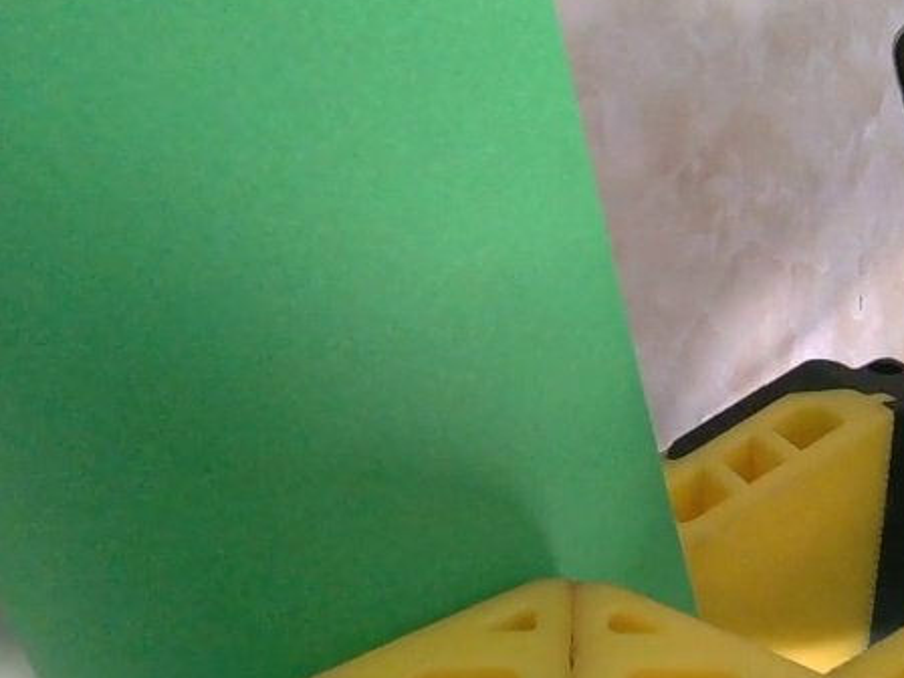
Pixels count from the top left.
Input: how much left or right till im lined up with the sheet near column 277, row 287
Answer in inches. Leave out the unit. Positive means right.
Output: -1.1
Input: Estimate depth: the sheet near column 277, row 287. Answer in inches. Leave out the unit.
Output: 3.0
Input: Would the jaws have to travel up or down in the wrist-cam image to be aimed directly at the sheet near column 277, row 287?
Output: up
